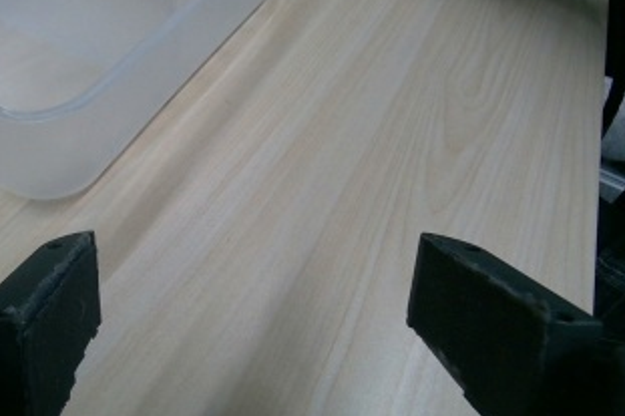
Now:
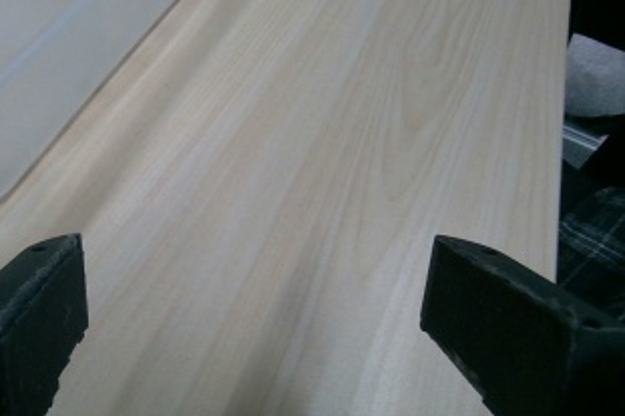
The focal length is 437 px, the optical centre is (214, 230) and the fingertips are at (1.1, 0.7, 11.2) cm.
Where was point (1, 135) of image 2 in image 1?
[96, 131]
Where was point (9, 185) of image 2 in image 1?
[91, 179]
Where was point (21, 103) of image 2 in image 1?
[115, 105]
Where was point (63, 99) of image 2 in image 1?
[143, 106]
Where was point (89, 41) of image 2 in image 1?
[170, 57]
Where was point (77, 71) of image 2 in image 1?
[157, 83]
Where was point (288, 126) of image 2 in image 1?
[337, 142]
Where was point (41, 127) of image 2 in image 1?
[124, 129]
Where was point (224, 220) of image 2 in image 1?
[279, 221]
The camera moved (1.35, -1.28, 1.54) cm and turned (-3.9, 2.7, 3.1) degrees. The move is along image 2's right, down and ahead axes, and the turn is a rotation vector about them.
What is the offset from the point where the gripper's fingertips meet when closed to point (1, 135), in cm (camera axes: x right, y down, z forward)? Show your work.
In image 1: (96, 131)
Lens distortion: small
With the camera's turn undone = (96, 131) rotated by (3.9, -2.7, -3.1) degrees = (65, 105)
Shift in x = 65 - 1 = 64 px
Pixels from centre = 65 - 214 = -149 px
Depth = (focal length * move right - pixels from centre * move ahead) / shift = (437 * 1.35 - (-149) * 1.54) / 64 = (589.95 - (-229.46)) / 64 = 819.41 / 64 = 12.8 cm
Right of the camera = (x - centre x) * depth / focal length = (1 - 214) * 12.8 / 437 = -6.2 cm
Down from the camera = (y - centre y) * depth / focal length = (135 - 230) * 12.8 / 437 = -2.8 cm
From the fingertips = (right, down, depth) - fingertips = (-6.2, -2.8, 12.8) - (1.1, 0.7, 11.2) = (-7.3, -3.5, 1.6) cm
Would the fingertips close on that exact spot? no
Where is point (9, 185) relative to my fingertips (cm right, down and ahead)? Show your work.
In image 1: (91, 179)
Lens distortion: small
With the camera's turn undone = (91, 179) rotated by (3.9, -2.7, -3.1) degrees = (64, 155)
Shift in x = 64 - 9 = 55 px
Pixels from centre = 64 - 214 = -150 px
Depth = (focal length * move right - pixels from centre * move ahead) / shift = (437 * 1.35 - (-150) * 1.54) / 55 = (589.95 - (-231)) / 55 = 820.95 / 55 = 14.9 cm
Right of the camera = (x - centre x) * depth / focal length = (9 - 214) * 14.9 / 437 = -7.0 cm
Down from the camera = (y - centre y) * depth / focal length = (185 - 230) * 14.9 / 437 = -1.5 cm
From the fingertips = (right, down, depth) - fingertips = (-7.0, -1.5, 14.9) - (1.1, 0.7, 11.2) = (-8.1, -2.2, 3.7) cm
Would the fingertips close on that exact spot? no
